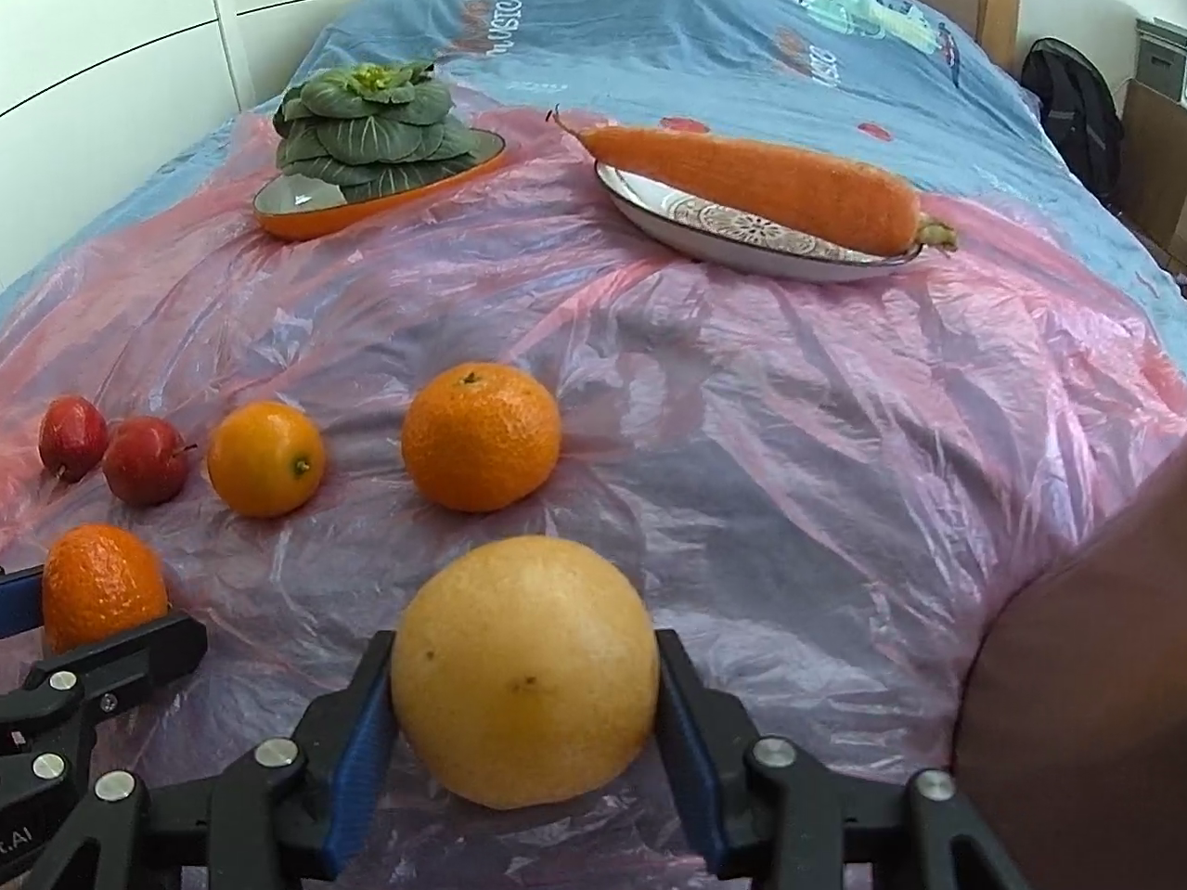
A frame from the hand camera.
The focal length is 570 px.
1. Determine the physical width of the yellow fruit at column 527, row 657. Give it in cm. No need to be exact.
Around 5 cm
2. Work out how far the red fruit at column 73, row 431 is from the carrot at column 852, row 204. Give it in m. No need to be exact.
Around 0.37 m
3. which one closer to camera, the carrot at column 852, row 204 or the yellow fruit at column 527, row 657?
The yellow fruit
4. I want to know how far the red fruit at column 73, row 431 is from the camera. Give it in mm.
Around 182 mm
